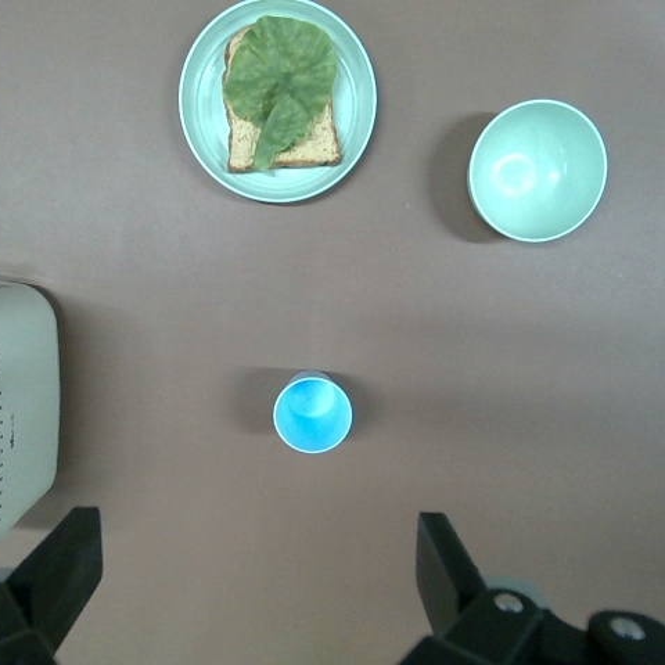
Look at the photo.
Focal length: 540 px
Hey, how wide's the green bowl?
A) 82 mm
B) 132 mm

B

Tell me the distance from the viewpoint to the plate.
A) 269 mm
B) 553 mm
C) 1136 mm

B

